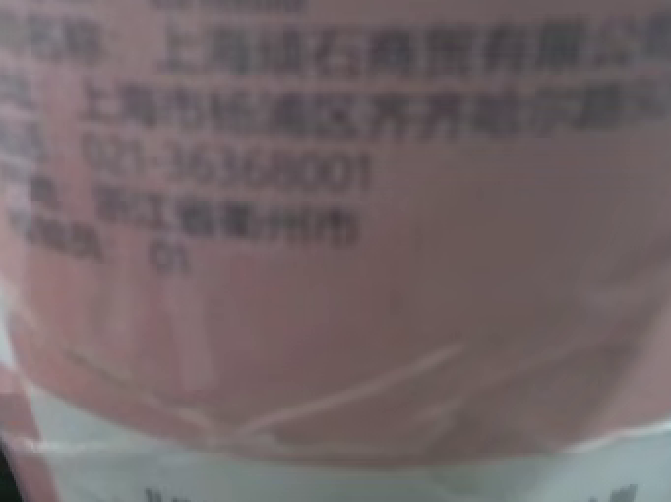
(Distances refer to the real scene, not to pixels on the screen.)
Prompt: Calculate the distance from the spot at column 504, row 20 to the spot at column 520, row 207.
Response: approximately 1.0 cm

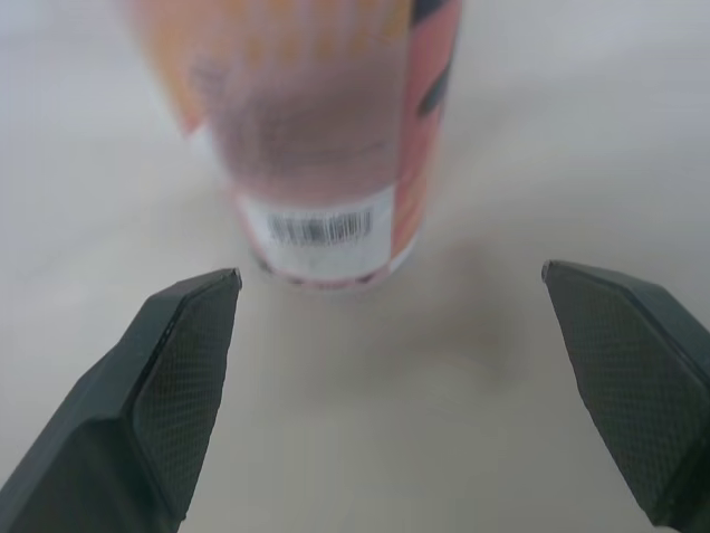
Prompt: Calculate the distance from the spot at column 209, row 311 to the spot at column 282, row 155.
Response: approximately 3.2 cm

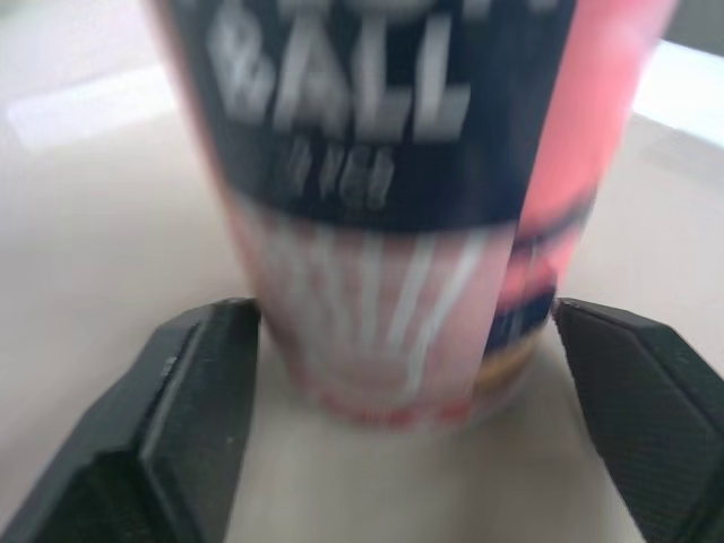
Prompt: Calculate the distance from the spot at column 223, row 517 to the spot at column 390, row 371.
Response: approximately 3.5 cm

